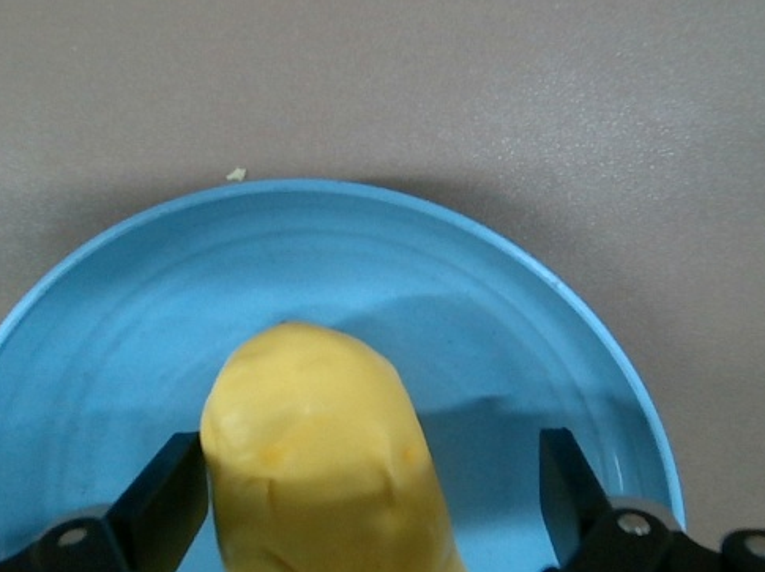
wrist-cam fingertip alignment to the plate at <106, 358>: 7.6 cm to the left, 2.1 cm up
TCP lateral offset to the yellow potato at <332, 516>: 0.7 cm to the left
the plate at <106, 358> offset from the jaw tips along pointing direction: 1.2 cm
